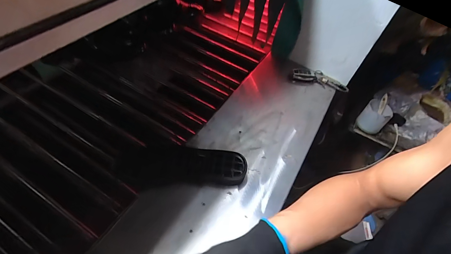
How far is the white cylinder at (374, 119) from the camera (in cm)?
92.8
